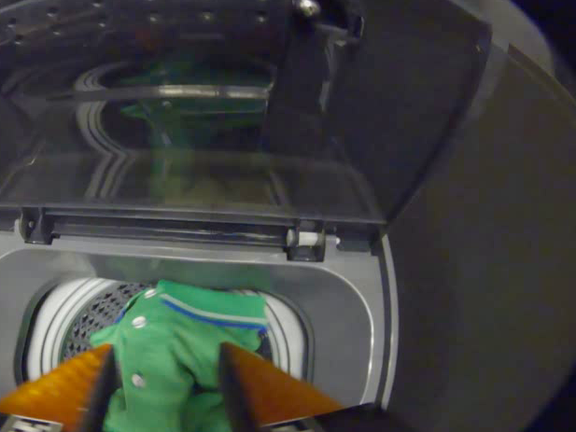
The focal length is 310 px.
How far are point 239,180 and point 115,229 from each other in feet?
0.39

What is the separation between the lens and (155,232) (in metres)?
0.22

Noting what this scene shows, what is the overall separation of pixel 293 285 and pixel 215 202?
113 mm

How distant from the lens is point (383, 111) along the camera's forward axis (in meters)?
0.14

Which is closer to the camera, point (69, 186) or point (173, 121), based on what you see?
point (173, 121)

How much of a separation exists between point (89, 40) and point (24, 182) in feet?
0.44

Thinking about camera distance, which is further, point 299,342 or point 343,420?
point 299,342

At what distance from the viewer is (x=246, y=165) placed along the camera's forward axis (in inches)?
6.85

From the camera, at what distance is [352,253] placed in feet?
0.79

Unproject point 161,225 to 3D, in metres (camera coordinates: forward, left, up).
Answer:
(0.223, 0.098, -0.008)

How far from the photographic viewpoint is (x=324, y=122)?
15.1cm

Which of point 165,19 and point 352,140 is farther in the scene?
point 352,140

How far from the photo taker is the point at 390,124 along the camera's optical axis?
0.15m

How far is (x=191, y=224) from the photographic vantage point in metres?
0.23

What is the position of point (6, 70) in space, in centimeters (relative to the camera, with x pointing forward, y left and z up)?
(8.0, 11.7, 8.5)

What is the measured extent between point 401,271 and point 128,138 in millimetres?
250

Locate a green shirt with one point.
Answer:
(170,384)

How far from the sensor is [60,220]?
200 mm
